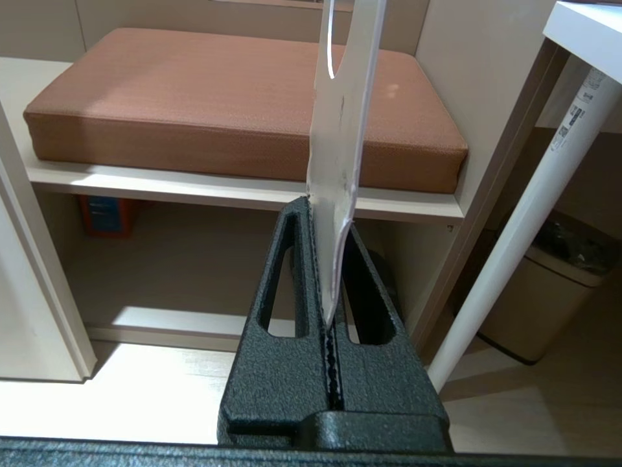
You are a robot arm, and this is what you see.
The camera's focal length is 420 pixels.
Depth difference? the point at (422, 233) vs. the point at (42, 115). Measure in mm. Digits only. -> 232
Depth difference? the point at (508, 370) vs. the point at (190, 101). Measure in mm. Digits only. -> 313
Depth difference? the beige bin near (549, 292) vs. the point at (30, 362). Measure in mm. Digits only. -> 121
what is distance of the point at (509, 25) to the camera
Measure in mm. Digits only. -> 578
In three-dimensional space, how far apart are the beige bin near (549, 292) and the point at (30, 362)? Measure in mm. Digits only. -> 1027
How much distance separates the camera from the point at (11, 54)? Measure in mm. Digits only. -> 953
